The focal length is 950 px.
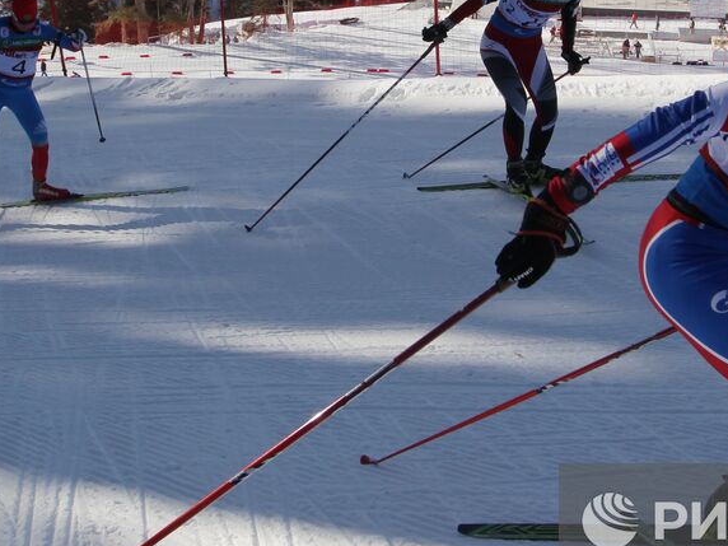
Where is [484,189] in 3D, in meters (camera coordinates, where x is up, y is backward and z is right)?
(0.68, -7.71, 0.98)

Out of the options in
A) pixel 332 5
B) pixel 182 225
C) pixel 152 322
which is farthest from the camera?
pixel 332 5

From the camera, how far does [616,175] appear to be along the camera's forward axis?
256 cm

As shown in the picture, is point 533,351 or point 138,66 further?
point 138,66

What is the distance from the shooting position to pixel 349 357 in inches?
201

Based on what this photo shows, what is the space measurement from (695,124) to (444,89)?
8.58 meters

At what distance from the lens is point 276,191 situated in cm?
848

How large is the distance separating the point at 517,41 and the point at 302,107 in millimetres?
4901

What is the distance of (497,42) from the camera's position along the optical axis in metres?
7.06

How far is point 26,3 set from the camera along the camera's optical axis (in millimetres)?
7819

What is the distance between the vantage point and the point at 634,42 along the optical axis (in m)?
26.1

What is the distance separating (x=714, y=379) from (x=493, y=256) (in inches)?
87.2

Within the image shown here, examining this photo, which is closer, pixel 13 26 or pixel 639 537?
pixel 639 537

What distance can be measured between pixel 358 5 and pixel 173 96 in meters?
24.6

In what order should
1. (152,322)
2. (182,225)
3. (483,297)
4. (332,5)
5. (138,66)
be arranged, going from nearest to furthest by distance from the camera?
1. (483,297)
2. (152,322)
3. (182,225)
4. (138,66)
5. (332,5)

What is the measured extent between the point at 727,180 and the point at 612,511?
138cm

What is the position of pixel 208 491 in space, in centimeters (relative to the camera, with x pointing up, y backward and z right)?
(-82, -397, -56)

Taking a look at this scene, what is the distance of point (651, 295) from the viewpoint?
278cm

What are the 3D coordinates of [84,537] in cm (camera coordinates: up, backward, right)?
(-90, -375, -93)

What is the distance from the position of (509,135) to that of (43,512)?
4.62m

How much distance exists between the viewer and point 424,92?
35.4 feet

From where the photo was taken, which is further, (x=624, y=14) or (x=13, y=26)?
(x=624, y=14)

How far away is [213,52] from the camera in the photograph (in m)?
23.7
